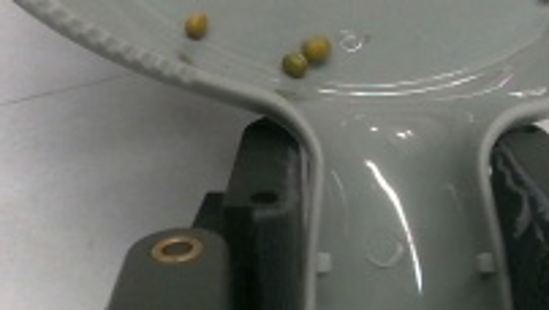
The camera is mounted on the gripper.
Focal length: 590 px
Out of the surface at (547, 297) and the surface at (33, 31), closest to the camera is the surface at (547, 297).
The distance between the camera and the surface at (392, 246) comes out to 0.090 m.
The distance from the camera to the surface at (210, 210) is 0.090 m.
